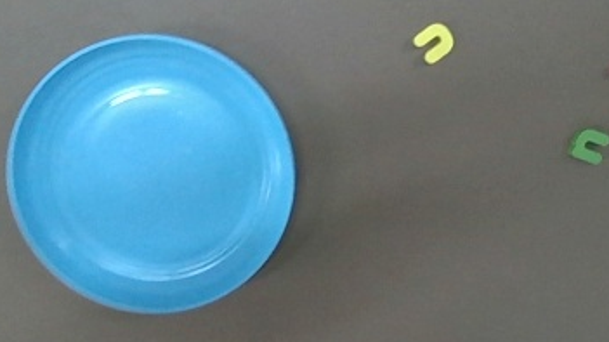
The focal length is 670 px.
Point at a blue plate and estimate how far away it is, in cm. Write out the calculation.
Location: (151, 169)
Endpoints: (7, 173), (294, 173)
Size in pixels = 294 - 7 = 287 px
Physical size ~ 19.7 cm
Distance from the camera = focal length * physical size / size in pixels = 670 * 19.7 / 287 = 46.0 cm
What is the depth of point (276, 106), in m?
0.48
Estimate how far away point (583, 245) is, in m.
0.52
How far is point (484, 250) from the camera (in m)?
0.51
